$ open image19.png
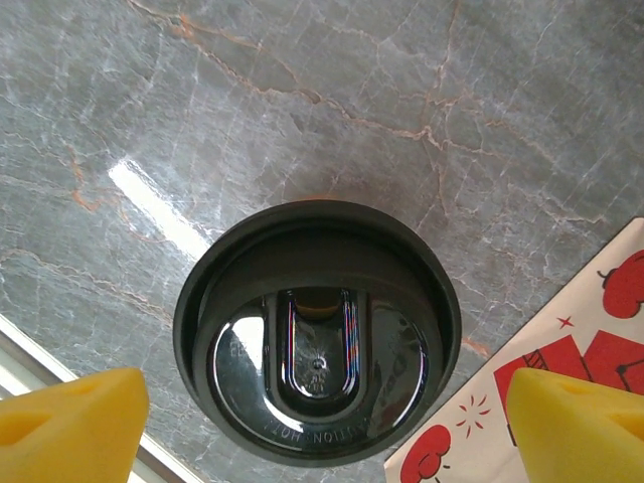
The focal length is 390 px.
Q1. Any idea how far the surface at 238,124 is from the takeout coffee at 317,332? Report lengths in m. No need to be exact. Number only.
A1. 0.12

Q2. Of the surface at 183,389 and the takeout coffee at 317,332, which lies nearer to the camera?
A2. takeout coffee at 317,332

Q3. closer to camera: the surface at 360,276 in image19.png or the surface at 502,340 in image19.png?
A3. surface at 360,276 in image19.png

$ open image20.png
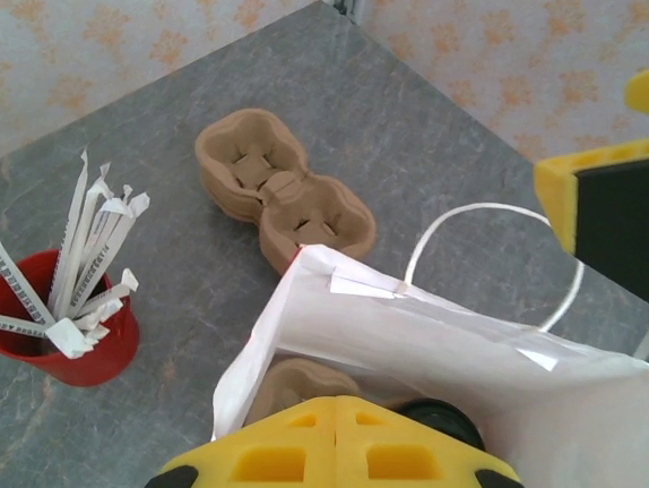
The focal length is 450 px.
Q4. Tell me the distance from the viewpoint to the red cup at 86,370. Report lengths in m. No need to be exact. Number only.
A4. 0.39

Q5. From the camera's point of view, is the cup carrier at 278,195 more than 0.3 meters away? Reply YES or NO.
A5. YES

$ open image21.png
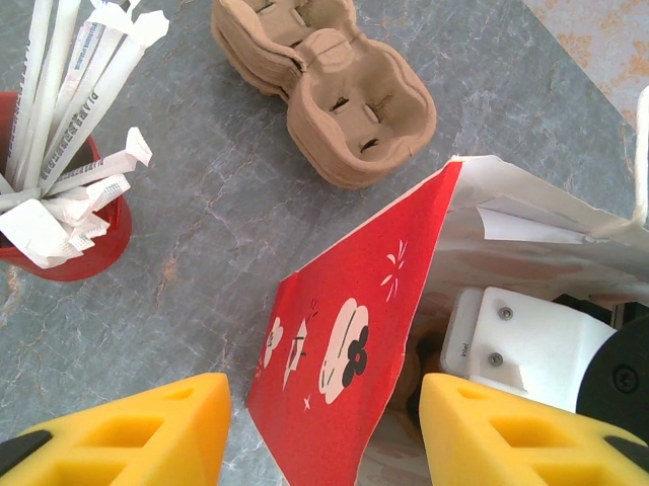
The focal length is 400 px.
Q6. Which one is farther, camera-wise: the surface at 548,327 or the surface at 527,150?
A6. surface at 527,150

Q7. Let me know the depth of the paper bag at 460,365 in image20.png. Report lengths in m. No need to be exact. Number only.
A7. 0.33

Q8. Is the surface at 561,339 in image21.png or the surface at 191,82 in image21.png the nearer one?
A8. surface at 561,339 in image21.png

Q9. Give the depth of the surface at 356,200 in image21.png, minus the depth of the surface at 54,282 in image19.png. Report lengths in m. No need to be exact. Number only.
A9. 0.18

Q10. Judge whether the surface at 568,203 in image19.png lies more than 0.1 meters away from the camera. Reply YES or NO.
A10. YES

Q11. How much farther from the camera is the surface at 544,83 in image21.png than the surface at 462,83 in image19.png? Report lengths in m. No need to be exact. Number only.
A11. 0.31

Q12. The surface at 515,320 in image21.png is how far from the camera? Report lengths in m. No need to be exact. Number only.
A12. 0.17

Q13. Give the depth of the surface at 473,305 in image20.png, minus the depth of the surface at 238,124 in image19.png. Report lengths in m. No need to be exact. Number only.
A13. 0.34

